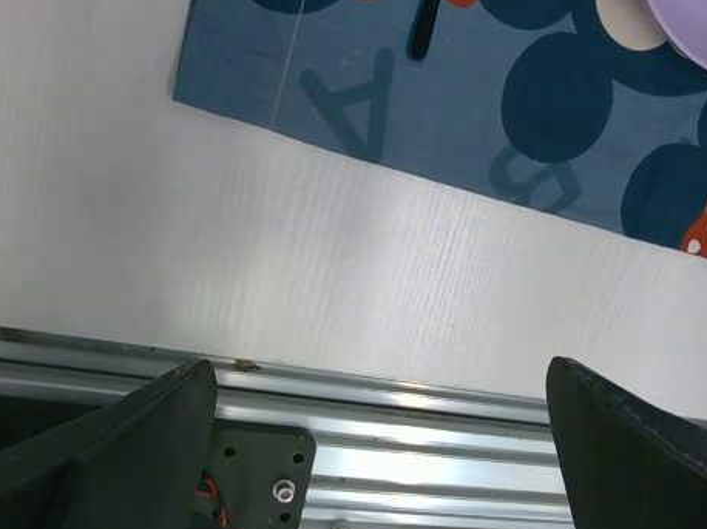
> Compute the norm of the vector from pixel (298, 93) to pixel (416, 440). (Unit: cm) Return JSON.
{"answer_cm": 22.0}
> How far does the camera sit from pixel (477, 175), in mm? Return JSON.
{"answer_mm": 344}
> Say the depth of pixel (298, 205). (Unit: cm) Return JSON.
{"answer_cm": 32.7}
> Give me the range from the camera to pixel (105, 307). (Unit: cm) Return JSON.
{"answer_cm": 31.8}
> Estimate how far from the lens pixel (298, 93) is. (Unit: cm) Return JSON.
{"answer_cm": 31.2}
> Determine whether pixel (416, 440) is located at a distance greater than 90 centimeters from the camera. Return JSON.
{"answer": false}
